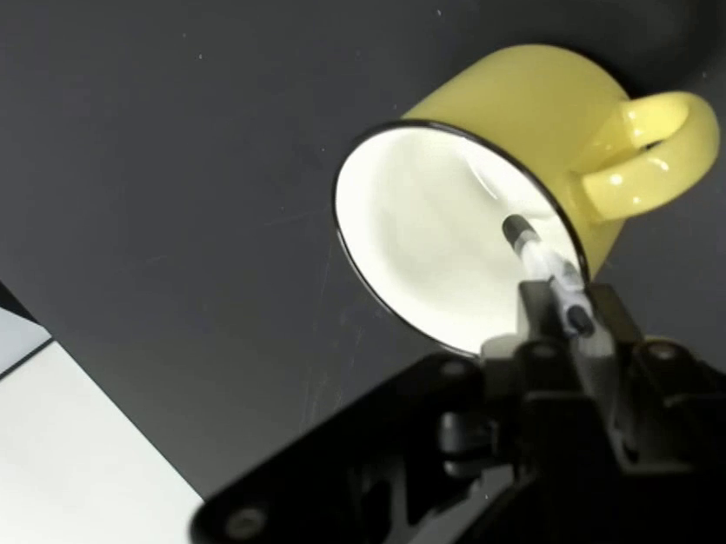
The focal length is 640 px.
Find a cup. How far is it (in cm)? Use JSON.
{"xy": [531, 142], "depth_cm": 17.7}
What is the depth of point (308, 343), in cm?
47.2
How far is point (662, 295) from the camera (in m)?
0.289
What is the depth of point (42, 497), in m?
1.294
